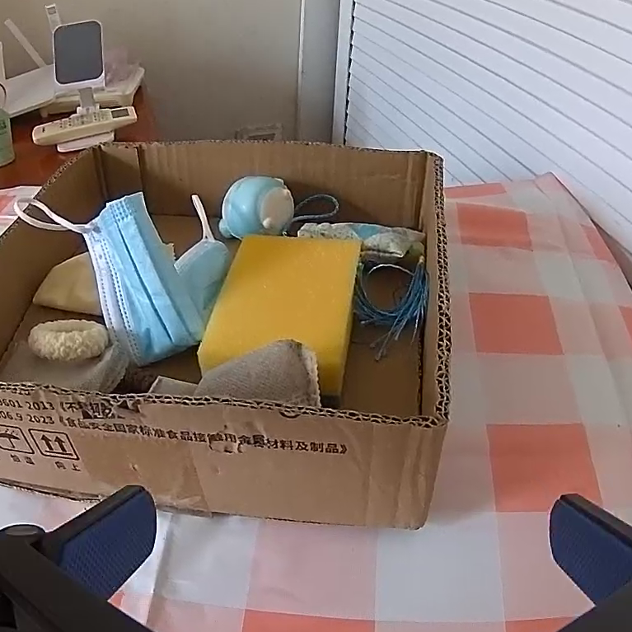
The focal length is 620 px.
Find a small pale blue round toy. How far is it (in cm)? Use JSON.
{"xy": [259, 203], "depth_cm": 37.3}
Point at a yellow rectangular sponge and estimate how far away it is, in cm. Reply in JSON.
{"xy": [286, 288], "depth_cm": 31.1}
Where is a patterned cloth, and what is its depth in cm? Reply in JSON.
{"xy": [565, 400], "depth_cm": 32.9}
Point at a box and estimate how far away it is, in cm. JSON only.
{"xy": [364, 463], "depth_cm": 22.7}
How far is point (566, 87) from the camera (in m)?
0.491
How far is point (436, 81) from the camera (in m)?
0.694
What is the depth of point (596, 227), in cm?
50.2
